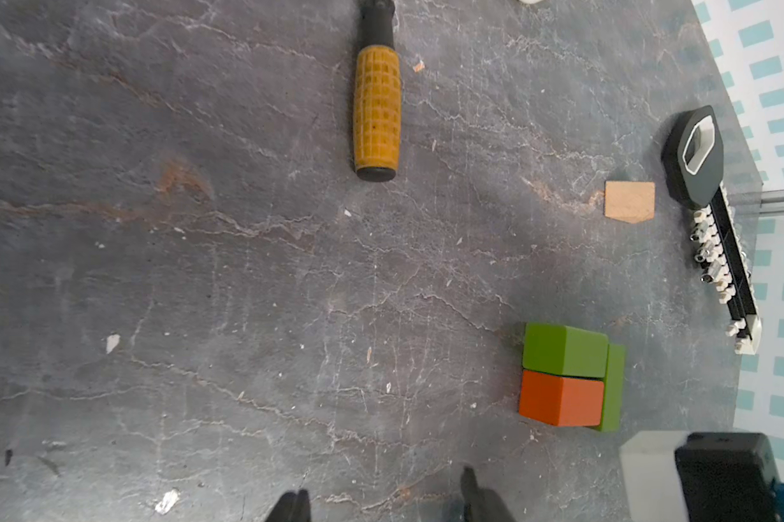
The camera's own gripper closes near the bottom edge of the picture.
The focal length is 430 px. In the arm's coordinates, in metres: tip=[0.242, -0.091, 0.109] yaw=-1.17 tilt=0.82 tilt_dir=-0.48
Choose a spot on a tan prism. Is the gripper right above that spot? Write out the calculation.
Tan prism: pixel (628, 199)
Where the gripper would land: (226, 417)
Gap right in the image ~ 0.332 m
Gap up in the image ~ 0.117 m
Image right, in the arm's axes = (cos(yaw), sin(yaw)) = (cos(-1.17), sin(-1.17)) = (0.390, -0.921)
Image up, in the arm's axes = (-sin(yaw), cos(yaw)) = (0.921, 0.390)
Move = gap right * image right + gap up * image up = 0.332 * (0.390, -0.921) + 0.117 * (0.921, 0.390) = (0.237, -0.260) m
Target = tip + move = (0.242, -0.091) + (0.237, -0.260) = (0.479, -0.351) m
Distance to move = sqrt(0.237**2 + (-0.260)**2) = 0.352 m
Lined up (within 0.02 m)? 0.352 >= 0.02, so no
